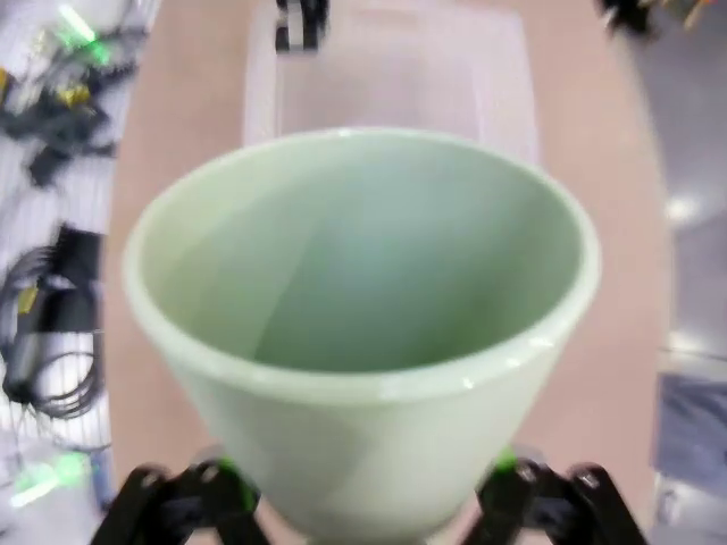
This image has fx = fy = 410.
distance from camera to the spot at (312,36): 240 millimeters.
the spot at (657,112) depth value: 1415 millimeters.
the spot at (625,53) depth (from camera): 1422 millimeters.
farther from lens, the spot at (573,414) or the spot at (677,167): The spot at (677,167).
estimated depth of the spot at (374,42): 376 millimeters.
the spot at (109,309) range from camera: 328 millimeters.
